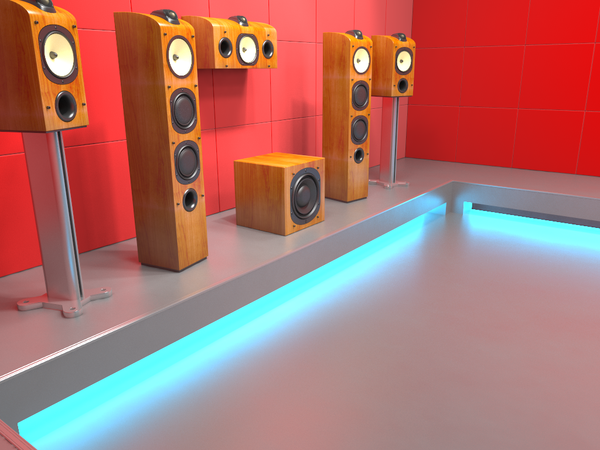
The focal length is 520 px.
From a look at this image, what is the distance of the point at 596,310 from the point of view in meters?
2.40

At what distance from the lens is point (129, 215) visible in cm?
262

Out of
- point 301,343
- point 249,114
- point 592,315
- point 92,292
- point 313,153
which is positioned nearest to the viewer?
point 92,292

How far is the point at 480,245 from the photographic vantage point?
328cm

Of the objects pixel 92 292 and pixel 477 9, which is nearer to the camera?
pixel 92 292

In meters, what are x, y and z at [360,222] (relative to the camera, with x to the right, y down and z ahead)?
(0.34, -0.01, 2.92)

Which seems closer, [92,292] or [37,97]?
[37,97]

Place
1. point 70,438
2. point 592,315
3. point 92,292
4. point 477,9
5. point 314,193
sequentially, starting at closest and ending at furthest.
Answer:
point 70,438
point 92,292
point 592,315
point 314,193
point 477,9

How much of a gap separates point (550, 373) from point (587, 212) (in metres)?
1.96

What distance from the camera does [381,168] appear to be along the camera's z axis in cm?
385

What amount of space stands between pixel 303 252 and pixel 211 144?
0.92 m

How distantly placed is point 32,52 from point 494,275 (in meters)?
2.37

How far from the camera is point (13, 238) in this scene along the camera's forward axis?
2.18 metres

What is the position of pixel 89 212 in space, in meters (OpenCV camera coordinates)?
(-0.99, -0.06, 2.45)

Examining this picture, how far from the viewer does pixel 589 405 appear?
67.9 inches

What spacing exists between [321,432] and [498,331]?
1001mm

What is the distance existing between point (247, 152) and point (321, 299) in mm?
1171

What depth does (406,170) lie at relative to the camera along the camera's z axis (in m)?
4.38

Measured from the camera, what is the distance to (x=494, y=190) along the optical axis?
3805 mm

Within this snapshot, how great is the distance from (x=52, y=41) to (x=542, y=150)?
12.6 feet

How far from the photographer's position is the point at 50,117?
5.40ft

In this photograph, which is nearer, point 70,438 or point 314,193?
point 70,438

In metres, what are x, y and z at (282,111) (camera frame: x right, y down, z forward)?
(-0.11, -0.75, 3.45)
